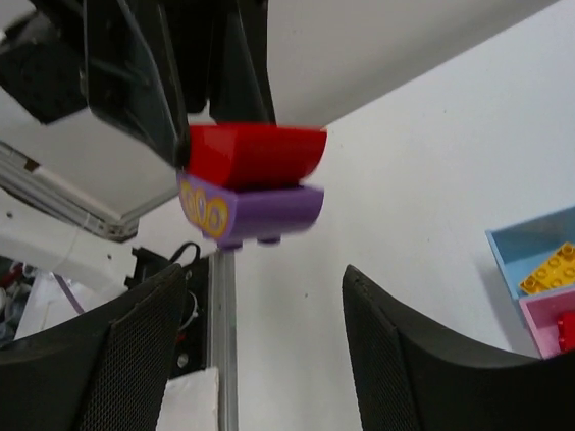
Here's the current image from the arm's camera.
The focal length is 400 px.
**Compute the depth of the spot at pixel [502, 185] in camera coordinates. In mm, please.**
The camera is 487 mm from the spot at pixel [502, 185].

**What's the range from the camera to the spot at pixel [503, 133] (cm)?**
The camera is 52.6 cm from the spot at pixel [503, 133].

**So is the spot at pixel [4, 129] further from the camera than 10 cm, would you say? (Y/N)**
Y

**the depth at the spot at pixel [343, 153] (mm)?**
About 670 mm from the camera.

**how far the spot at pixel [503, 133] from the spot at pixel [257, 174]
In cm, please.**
Looks like 50.7 cm.

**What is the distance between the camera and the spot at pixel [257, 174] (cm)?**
Roughly 12.1 cm from the viewpoint.

